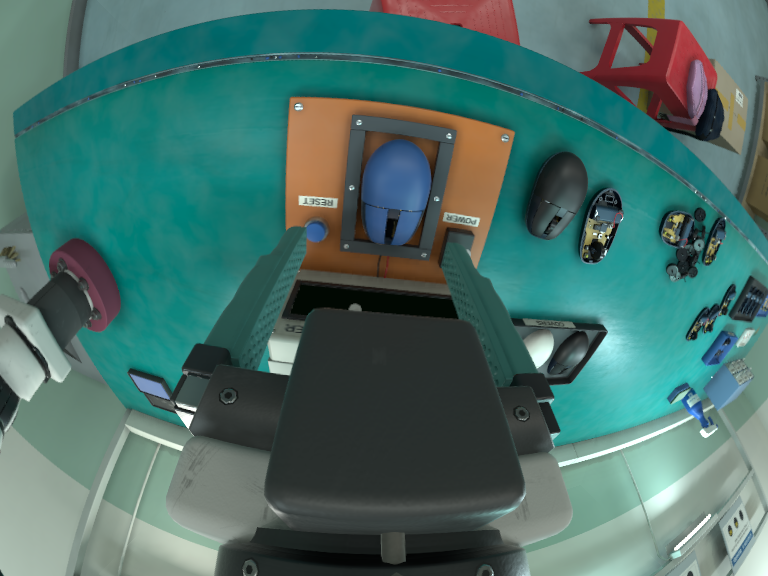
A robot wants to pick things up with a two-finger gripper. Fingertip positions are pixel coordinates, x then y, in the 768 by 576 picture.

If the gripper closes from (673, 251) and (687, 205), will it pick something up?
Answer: Yes

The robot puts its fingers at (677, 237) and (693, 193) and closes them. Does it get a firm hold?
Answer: No

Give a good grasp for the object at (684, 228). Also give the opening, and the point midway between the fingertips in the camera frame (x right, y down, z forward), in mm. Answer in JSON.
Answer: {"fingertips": [[665, 250], [680, 202]], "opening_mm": 86, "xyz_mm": [459, -97, 292]}

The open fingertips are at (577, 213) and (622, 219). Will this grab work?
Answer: Yes

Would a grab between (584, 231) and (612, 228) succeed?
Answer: No

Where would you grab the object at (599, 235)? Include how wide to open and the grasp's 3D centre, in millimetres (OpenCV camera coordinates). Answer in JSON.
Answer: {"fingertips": [[576, 222], [620, 229]], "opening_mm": 85, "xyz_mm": [278, -80, 298]}

